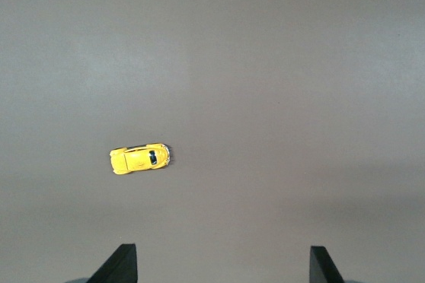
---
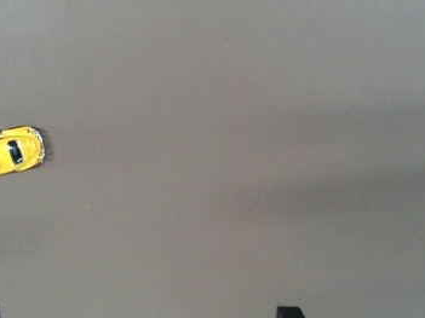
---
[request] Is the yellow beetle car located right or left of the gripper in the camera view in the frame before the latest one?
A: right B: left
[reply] B
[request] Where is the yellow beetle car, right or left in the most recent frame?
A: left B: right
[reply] A
